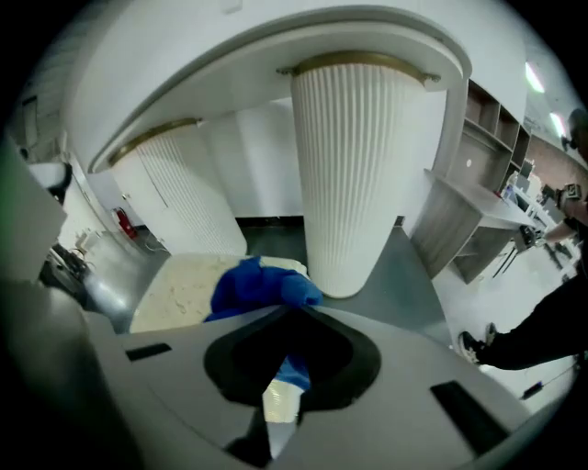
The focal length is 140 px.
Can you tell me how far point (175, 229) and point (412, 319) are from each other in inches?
42.01

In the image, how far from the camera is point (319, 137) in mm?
217

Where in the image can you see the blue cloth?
[259, 285]

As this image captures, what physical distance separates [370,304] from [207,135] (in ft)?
3.926

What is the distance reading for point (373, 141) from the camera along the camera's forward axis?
0.587 feet

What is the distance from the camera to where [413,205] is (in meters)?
0.714

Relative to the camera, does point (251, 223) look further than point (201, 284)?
Yes

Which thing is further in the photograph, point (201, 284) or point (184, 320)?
point (201, 284)

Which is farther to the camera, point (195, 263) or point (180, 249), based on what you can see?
point (180, 249)

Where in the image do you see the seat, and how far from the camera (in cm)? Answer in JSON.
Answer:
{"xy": [179, 292], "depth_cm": 20.6}

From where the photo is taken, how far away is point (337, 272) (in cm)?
45.0

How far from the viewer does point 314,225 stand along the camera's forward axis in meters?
0.388

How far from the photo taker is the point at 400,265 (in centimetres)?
63.4

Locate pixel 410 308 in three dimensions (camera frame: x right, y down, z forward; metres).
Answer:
(0.527, 0.332, 0.475)

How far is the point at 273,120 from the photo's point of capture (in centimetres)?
54.9

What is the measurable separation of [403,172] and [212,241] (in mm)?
708

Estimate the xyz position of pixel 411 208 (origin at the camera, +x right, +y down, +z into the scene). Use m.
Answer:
(0.760, -0.179, 0.734)

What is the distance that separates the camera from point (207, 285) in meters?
0.213

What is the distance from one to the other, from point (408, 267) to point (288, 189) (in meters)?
0.818
